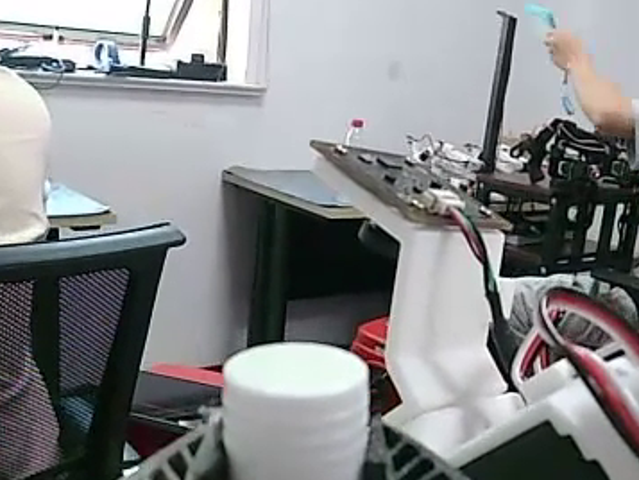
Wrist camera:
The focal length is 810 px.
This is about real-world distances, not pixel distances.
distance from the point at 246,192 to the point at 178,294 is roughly 1.2 feet
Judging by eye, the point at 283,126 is 8.3 feet from the camera.
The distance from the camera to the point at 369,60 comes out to 8.7 feet.
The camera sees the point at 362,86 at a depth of 8.7 feet.
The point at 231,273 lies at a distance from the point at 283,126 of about 1.6 feet.
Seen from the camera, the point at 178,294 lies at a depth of 8.0 feet.
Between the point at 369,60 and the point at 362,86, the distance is 0.3 feet.
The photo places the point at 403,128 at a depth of 9.1 feet.
